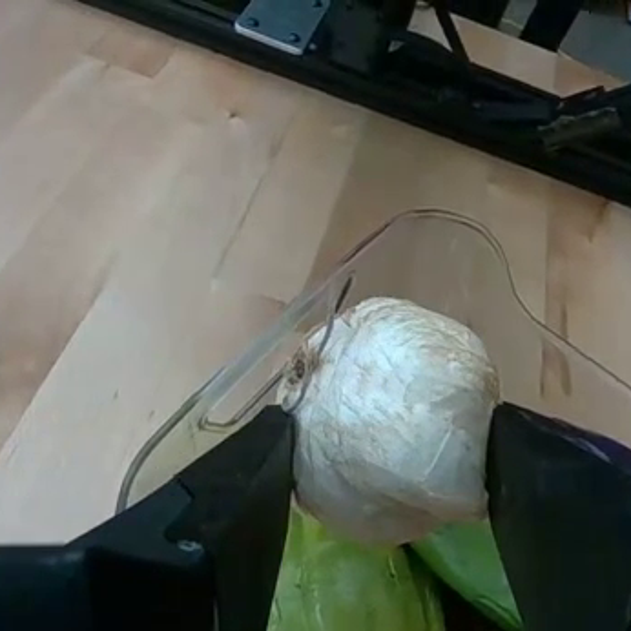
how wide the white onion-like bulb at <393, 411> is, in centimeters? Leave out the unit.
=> 3.2
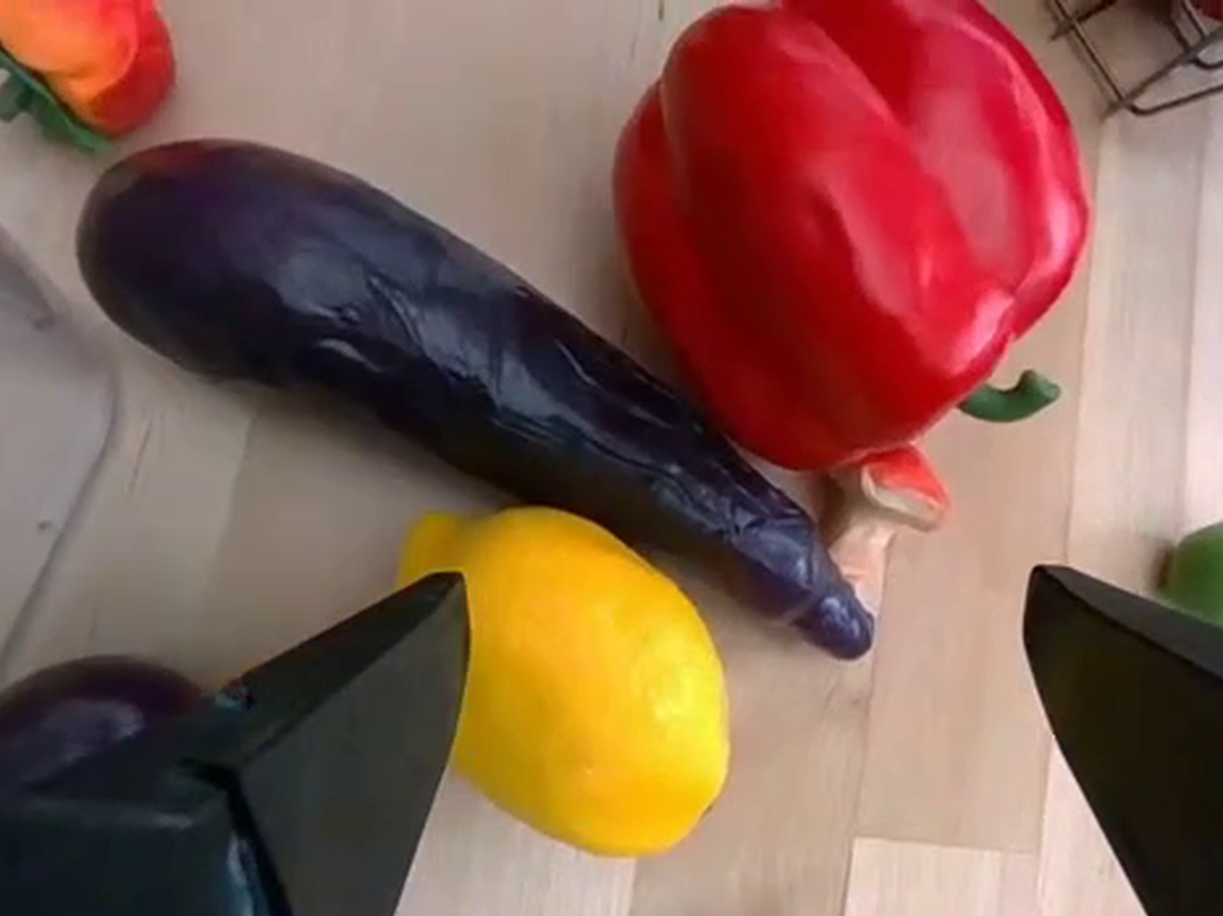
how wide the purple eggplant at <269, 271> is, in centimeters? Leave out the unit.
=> 3.5
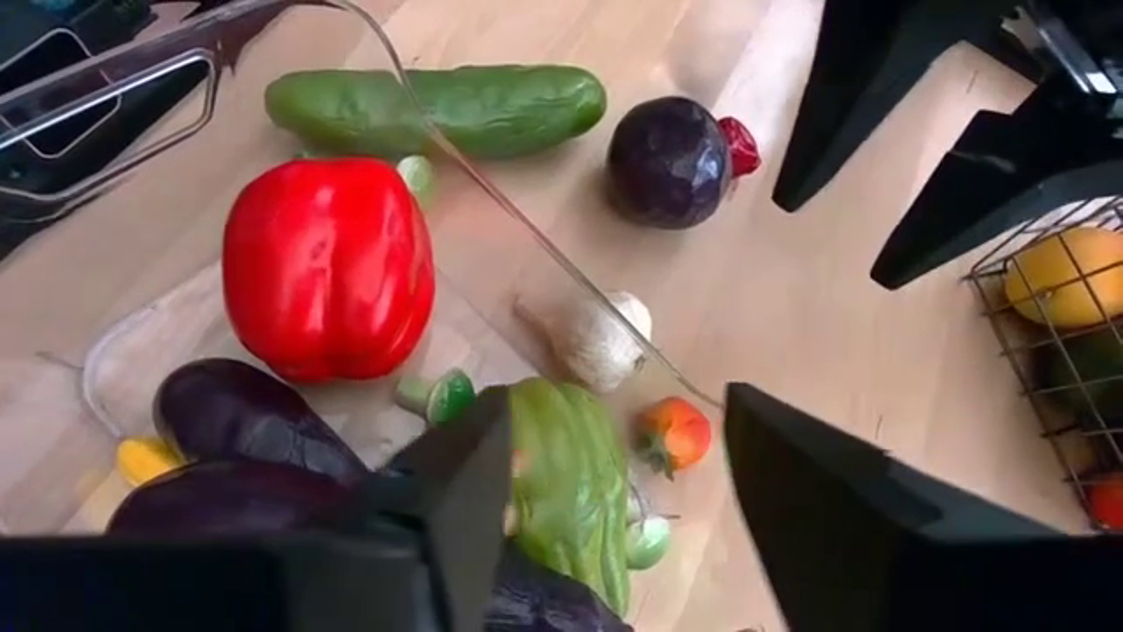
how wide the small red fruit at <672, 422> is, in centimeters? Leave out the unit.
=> 3.2
